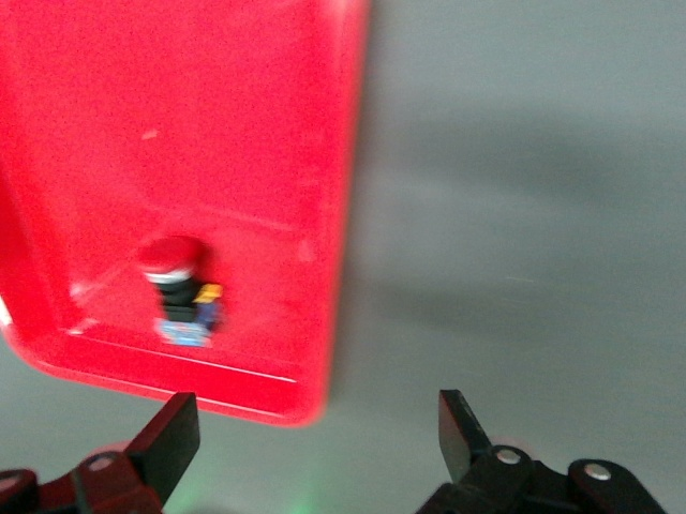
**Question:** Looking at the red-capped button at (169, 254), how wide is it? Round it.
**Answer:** 4 cm.

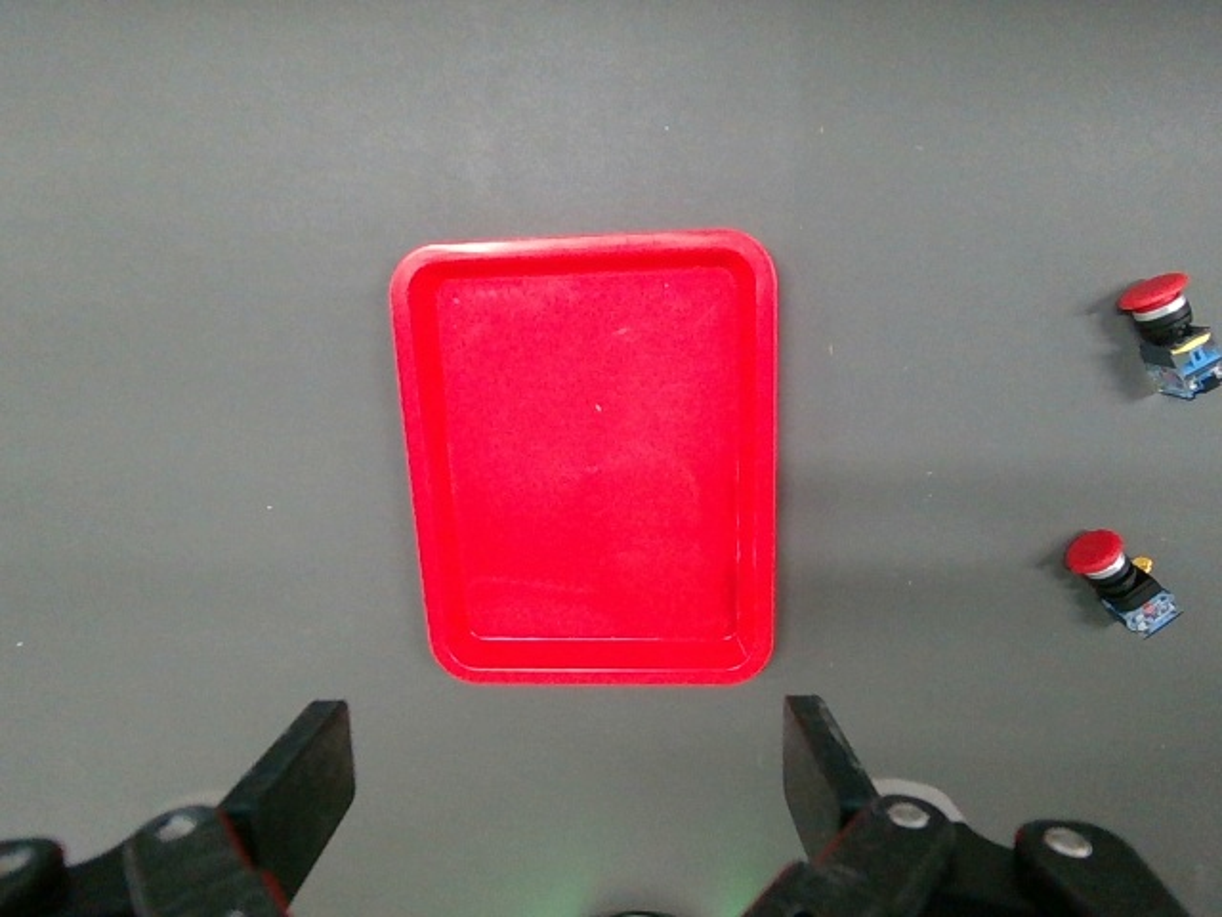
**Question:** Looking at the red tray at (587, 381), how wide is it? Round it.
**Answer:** 26 cm.

